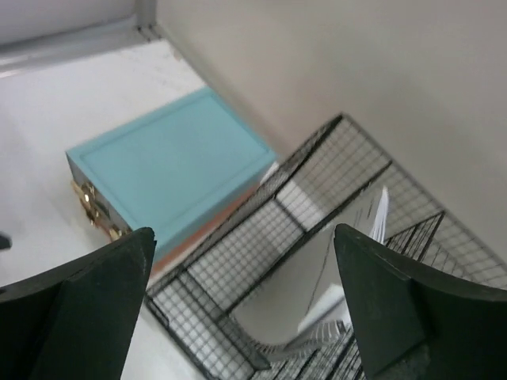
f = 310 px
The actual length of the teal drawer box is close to 260 mm.
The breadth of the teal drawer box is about 168 mm.
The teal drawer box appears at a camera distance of 400 mm.
